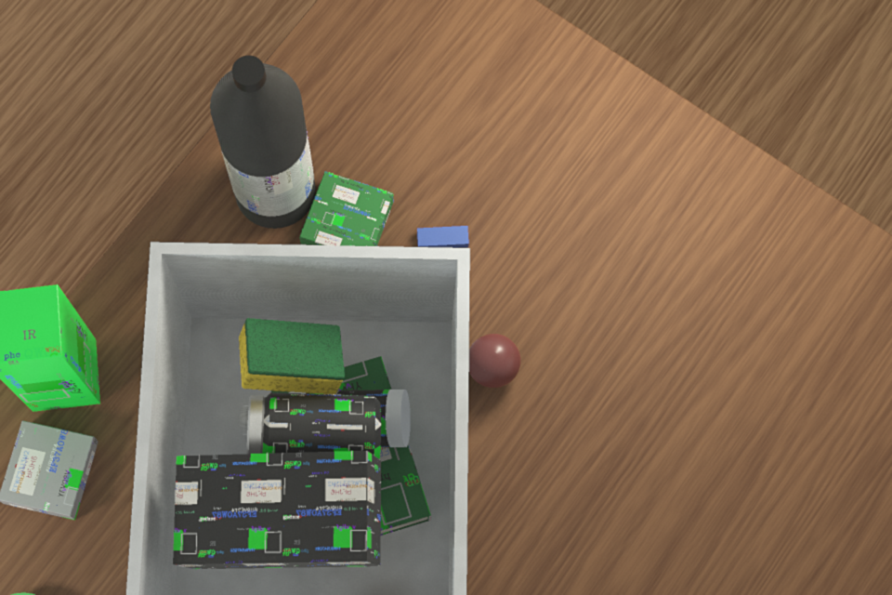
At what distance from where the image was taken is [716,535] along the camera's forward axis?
5.500ft

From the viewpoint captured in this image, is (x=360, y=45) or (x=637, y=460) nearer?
(x=637, y=460)

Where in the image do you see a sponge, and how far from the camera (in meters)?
(291,356), 1.528 meters

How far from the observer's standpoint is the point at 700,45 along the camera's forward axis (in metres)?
2.648

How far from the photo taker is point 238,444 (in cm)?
169.0

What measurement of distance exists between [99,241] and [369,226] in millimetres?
916

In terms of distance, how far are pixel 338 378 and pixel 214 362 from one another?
232 millimetres

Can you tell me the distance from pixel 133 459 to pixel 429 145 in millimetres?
469

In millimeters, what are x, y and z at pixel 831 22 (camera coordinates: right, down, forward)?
(633, -451, 2665)

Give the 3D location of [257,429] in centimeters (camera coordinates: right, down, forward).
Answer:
(-17.5, 12.3, 151.2)

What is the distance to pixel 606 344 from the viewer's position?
68.24 inches

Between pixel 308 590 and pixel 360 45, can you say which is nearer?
pixel 308 590

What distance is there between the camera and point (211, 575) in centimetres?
165.1

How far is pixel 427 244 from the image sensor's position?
1.748 m

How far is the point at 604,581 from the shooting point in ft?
5.447

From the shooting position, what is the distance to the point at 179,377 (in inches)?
65.00

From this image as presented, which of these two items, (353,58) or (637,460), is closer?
(637,460)

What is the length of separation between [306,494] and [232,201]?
446 millimetres
